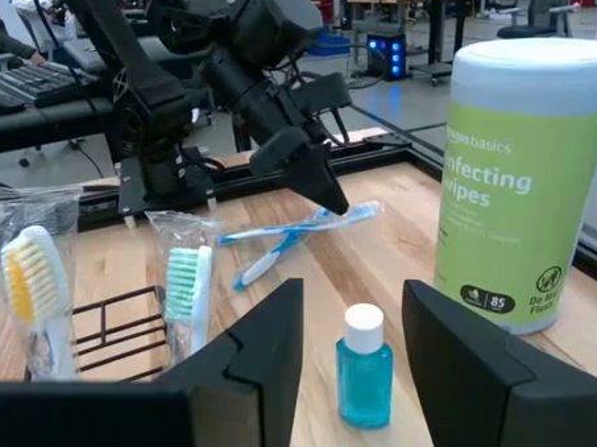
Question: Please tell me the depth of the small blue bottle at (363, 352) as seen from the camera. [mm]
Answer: 253 mm from the camera.

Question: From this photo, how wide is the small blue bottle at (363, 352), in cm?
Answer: 3.3 cm, roughly.

